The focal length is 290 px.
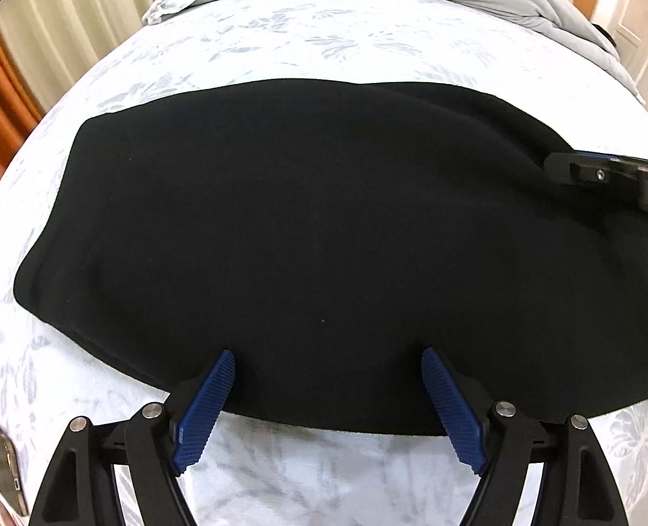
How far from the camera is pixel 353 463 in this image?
0.320ft

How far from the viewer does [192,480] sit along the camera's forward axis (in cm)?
9.2

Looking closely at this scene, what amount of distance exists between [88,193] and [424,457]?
24.3 centimetres

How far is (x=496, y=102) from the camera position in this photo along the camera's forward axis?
0.152m

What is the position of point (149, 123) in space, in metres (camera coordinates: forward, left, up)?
(0.150, 0.117, 0.096)

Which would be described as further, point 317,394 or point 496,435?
point 317,394

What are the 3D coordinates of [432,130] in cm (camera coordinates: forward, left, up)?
(14.0, -5.9, 7.5)

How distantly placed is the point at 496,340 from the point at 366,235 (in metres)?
0.077

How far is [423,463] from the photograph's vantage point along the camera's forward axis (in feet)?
0.315

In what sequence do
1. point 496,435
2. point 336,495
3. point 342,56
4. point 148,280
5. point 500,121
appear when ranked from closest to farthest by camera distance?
point 496,435 → point 336,495 → point 148,280 → point 500,121 → point 342,56

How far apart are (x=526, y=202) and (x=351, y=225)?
108 millimetres

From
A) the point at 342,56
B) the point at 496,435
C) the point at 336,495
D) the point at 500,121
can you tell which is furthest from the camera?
the point at 342,56

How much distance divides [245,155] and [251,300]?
0.076 meters

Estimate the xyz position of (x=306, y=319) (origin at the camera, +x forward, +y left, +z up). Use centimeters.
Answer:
(11.5, 0.7, -2.3)

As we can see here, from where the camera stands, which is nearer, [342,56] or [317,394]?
[317,394]

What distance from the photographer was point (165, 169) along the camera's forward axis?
14.0cm

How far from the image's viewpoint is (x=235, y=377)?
0.107 meters

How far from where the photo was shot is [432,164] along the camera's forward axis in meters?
0.138

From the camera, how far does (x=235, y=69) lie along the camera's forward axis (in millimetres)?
234

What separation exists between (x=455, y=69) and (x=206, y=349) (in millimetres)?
341

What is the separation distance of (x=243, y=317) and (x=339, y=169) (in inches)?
3.28

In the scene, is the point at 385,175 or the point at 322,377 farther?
the point at 385,175

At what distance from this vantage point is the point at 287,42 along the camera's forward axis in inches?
10.37
